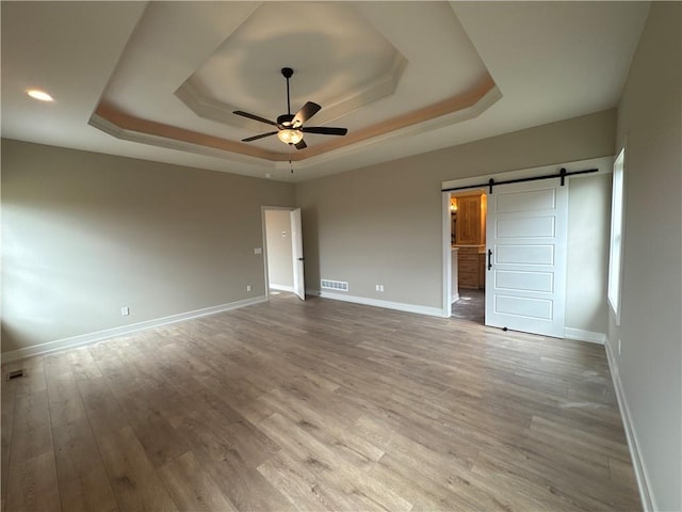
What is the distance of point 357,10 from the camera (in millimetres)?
1908

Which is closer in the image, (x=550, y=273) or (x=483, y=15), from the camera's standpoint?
(x=483, y=15)

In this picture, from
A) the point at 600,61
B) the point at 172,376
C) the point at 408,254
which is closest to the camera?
the point at 600,61

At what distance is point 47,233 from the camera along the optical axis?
370 cm

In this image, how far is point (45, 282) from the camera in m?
3.71

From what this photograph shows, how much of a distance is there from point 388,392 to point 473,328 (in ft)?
7.25

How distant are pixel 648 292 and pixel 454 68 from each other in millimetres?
2412

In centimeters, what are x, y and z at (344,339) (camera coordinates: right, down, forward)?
(5, 116, 383)

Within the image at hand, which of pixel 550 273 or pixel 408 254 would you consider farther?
pixel 408 254

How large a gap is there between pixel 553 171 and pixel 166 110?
193 inches

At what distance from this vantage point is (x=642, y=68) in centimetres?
191

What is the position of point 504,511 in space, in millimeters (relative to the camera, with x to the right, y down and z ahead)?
(847, 1322, 1425)

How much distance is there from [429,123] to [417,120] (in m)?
0.23

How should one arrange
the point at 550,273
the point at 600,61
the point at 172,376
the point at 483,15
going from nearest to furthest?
1. the point at 483,15
2. the point at 600,61
3. the point at 172,376
4. the point at 550,273

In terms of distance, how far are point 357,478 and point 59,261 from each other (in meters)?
4.70

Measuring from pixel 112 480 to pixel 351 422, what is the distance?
155 cm

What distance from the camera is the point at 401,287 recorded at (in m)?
5.15

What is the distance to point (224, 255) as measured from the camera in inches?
218

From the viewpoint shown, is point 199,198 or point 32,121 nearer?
point 32,121

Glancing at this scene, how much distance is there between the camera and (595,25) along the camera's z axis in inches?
72.0

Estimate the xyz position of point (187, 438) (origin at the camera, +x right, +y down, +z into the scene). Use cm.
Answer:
(-113, 134, 202)

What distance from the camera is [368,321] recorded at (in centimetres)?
459

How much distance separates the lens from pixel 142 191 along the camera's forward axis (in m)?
4.48
